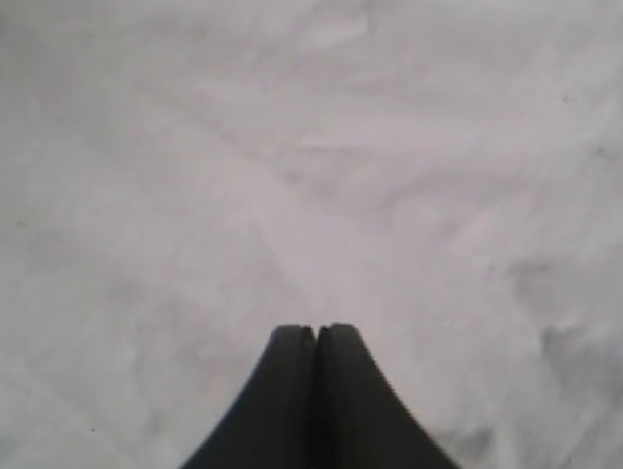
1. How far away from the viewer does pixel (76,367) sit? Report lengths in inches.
8.4
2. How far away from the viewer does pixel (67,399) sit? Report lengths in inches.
8.4
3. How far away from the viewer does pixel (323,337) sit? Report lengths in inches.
4.4
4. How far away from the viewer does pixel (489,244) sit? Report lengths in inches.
8.2
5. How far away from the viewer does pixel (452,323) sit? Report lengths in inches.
8.3
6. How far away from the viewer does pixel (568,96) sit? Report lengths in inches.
8.2
